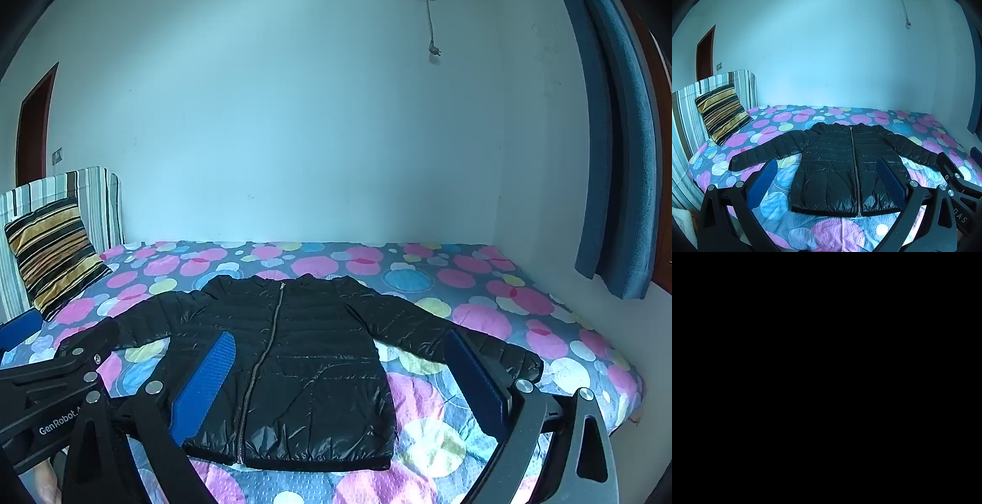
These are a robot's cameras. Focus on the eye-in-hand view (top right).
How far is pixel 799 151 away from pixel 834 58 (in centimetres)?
77.9

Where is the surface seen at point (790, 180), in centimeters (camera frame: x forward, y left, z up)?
(36.6, 12.6, -19.1)

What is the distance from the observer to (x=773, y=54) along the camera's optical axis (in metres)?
0.911

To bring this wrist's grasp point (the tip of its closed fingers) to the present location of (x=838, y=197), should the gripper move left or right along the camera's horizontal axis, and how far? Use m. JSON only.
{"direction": "right", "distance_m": 0.032}

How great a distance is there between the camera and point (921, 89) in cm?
84.0

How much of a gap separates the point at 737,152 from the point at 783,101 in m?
0.740

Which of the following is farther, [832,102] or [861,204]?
[832,102]

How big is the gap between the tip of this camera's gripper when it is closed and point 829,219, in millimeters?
236

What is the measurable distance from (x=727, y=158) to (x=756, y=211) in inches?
13.79

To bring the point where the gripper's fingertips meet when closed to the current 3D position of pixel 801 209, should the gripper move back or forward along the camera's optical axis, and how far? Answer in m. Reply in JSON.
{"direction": "forward", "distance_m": 0.117}

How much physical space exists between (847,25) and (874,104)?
2.473 ft

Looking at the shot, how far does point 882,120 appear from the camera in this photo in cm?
79.4

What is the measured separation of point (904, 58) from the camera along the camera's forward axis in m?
0.766

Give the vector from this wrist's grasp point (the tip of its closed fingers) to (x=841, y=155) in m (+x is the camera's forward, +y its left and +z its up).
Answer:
(0.333, -0.057, -0.090)

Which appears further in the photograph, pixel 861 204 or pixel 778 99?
pixel 778 99

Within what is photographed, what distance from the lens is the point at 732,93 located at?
28.08 inches

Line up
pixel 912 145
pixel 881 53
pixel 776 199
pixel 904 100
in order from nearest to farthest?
pixel 776 199 < pixel 912 145 < pixel 881 53 < pixel 904 100

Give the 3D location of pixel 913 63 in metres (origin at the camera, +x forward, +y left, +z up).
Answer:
(0.758, -0.780, 0.559)

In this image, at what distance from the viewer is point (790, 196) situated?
285 millimetres

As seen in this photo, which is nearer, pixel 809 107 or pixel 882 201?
pixel 882 201

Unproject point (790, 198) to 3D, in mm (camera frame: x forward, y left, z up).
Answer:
(293, 111, -221)

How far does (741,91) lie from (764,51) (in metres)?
0.453

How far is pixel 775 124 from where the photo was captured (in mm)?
782

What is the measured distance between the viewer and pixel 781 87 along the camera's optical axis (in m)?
1.050

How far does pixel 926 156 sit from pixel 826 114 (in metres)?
0.717

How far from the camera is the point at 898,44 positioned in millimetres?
725

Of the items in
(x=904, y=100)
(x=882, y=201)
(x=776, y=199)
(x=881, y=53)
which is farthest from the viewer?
(x=904, y=100)
